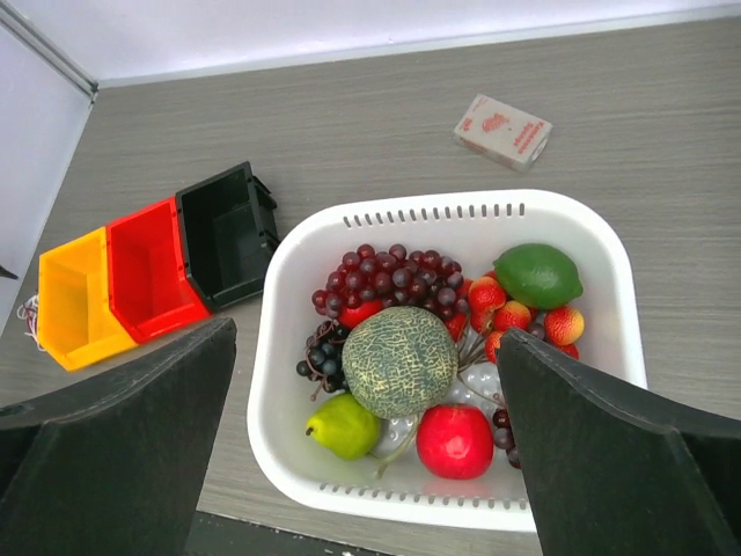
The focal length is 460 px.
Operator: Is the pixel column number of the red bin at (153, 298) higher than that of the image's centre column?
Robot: no
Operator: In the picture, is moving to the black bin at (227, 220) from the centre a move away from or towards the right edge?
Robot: away from
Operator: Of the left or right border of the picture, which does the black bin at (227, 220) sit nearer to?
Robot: left
